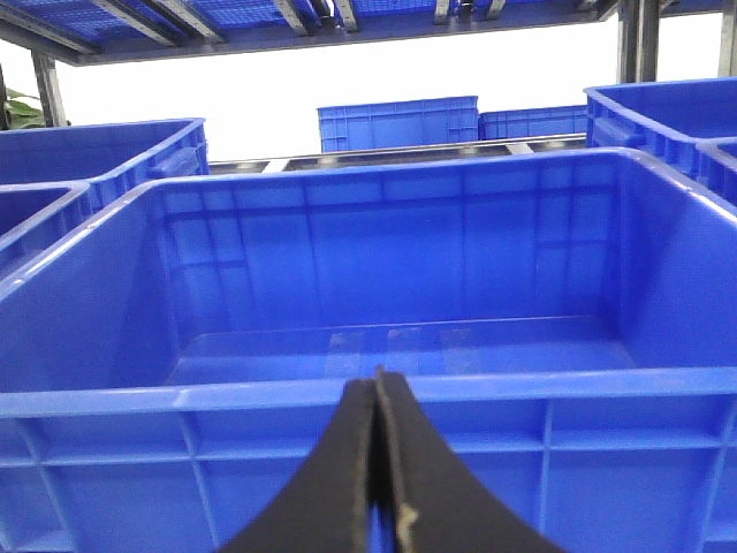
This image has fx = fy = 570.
- The surface at (167, 345) and the surface at (678, 248): which is further from the camera? Format: JSON
- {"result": "surface at (167, 345)"}
- What's the distance to the surface at (28, 27) from the camera position? (Unit: millimetres) Format: JSON
- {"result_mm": 1718}
- Is the surface at (151, 498) or the surface at (701, 351) the nearer one? Format: JSON
- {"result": "surface at (151, 498)"}
